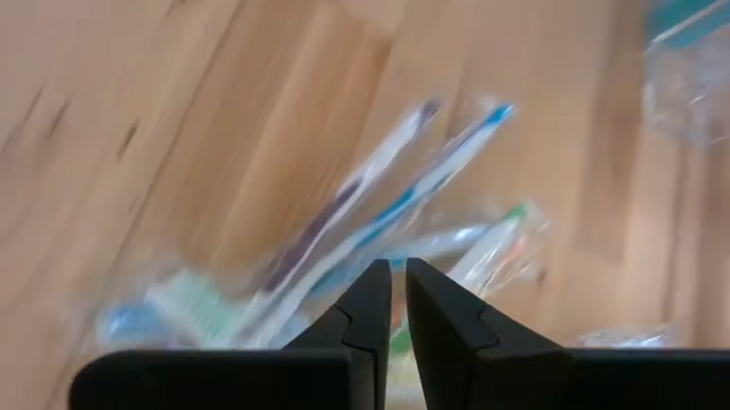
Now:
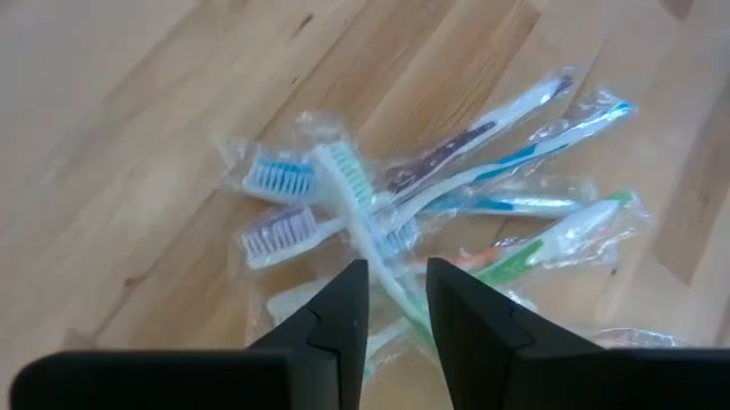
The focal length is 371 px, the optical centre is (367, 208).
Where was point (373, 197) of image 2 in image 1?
[245, 308]
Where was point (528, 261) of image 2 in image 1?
hidden
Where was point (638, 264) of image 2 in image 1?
[563, 262]
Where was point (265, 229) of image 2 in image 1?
hidden
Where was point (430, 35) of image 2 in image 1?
[276, 102]
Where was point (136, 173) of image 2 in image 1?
out of view
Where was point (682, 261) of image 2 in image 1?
[608, 242]
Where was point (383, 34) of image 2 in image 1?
[222, 119]
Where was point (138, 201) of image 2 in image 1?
out of view
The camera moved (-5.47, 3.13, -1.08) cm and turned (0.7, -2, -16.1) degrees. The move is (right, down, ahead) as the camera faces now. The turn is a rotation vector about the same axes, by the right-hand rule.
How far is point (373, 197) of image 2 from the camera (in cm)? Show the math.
Same point in image 1: (245, 308)
Lens distortion: small
Without the rotation = (245, 308) rotated by (-0.7, 2, 16.1) degrees = (235, 276)
Parallax in x = 235 - 373 = -138 px
Pixels from centre = 235 - 367 = -132 px
Depth = (focal length * move right - pixels from centre * move ahead) / parallax = (371 * (-5.47) - (-132) * (-1.08)) / (-138) = (-2029.37 - 142.56) / (-138) = -2171.93 / (-138) = 15.7 cm
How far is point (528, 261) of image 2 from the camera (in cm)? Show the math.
Same point in image 1: hidden, so can't triangulate
Estimated depth: about 19.0 cm
